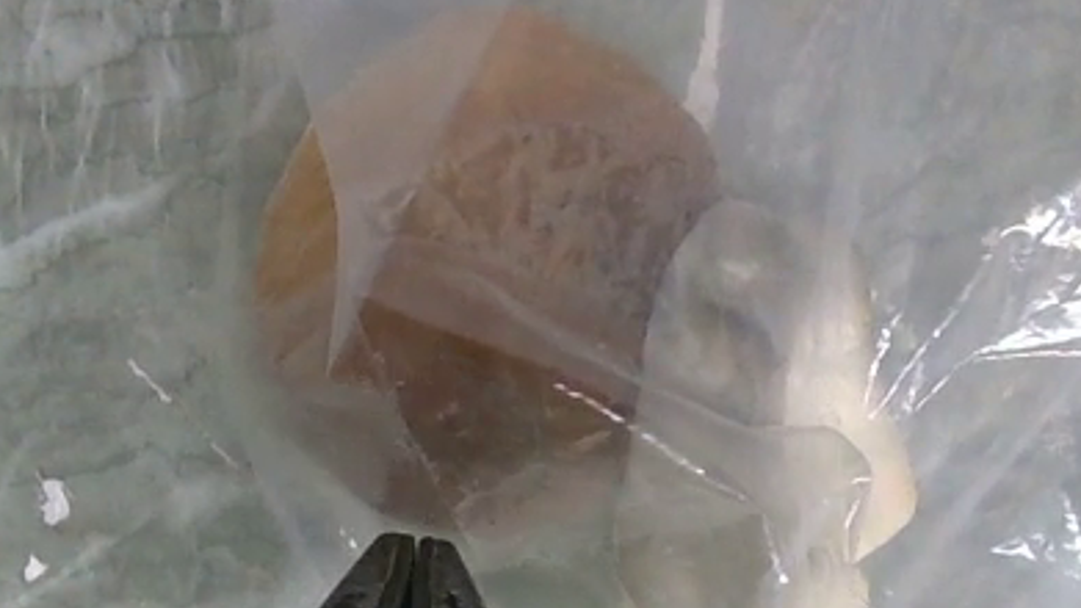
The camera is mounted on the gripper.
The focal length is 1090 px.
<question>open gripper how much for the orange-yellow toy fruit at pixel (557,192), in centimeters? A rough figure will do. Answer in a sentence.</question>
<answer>The real width of the orange-yellow toy fruit at pixel (557,192) is roughly 6 cm.</answer>
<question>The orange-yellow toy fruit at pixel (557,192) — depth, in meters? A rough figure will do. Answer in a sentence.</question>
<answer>The depth of the orange-yellow toy fruit at pixel (557,192) is 0.16 m.</answer>
